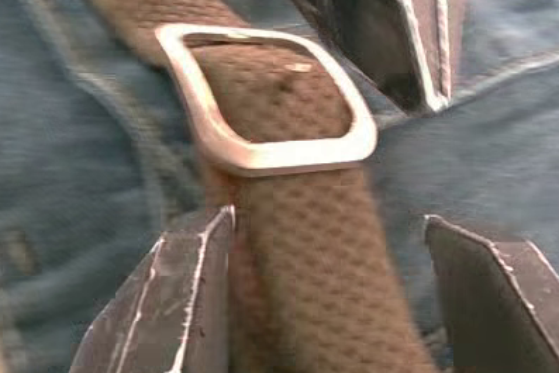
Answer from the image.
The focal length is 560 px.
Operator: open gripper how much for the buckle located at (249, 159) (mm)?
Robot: 40 mm
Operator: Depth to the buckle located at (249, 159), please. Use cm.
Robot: 10.9 cm
